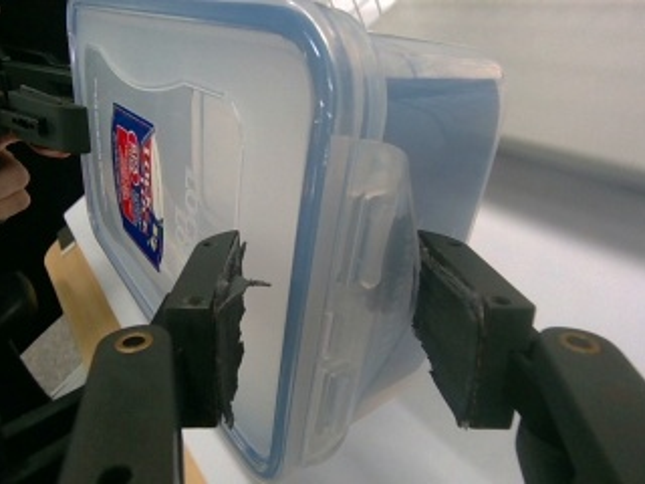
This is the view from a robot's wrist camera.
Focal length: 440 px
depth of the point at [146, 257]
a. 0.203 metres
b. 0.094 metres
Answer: a
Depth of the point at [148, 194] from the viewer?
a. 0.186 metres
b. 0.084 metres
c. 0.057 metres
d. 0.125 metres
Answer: a
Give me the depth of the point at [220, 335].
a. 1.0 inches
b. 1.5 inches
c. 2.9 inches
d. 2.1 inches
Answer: c
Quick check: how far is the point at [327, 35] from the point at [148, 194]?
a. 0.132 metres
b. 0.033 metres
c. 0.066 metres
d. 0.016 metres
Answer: a
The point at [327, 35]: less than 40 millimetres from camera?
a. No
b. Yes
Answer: a
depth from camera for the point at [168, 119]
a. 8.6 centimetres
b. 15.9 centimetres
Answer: b
